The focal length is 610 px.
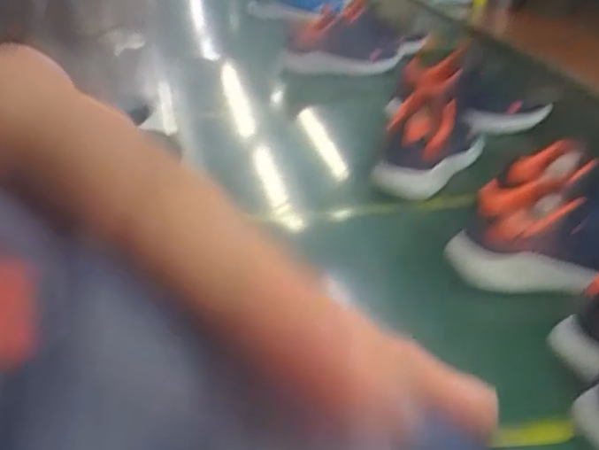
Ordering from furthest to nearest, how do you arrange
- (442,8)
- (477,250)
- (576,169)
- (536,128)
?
(442,8) → (536,128) → (576,169) → (477,250)

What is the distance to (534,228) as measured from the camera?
612 millimetres

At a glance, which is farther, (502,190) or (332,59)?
(332,59)

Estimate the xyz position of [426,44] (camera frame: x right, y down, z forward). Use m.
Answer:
(0.286, -0.404, 1.368)

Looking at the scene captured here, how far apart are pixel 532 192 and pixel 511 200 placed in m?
0.022

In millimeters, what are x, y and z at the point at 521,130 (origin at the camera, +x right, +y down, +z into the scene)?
(359, -152, 985)

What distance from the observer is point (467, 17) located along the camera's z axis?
6.044ft

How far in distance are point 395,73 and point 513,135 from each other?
412mm

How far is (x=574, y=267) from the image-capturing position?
0.600m

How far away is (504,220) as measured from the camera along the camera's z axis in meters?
0.619

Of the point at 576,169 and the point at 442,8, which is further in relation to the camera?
the point at 442,8

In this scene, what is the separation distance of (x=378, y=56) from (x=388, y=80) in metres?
0.060

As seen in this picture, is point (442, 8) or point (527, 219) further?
point (442, 8)

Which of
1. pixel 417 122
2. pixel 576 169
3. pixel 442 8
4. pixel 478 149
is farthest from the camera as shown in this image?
pixel 442 8

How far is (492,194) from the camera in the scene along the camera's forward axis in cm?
64.8

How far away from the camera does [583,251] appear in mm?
618

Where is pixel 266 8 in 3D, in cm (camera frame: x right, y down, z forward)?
(-11.2, -73.9, 208.4)

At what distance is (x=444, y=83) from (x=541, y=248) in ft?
1.454

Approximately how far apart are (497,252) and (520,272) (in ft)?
0.096

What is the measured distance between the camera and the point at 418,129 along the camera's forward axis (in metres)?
0.773

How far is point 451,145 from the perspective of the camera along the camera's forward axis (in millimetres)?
808

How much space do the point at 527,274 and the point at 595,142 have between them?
0.516 m

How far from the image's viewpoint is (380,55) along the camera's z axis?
1312 millimetres
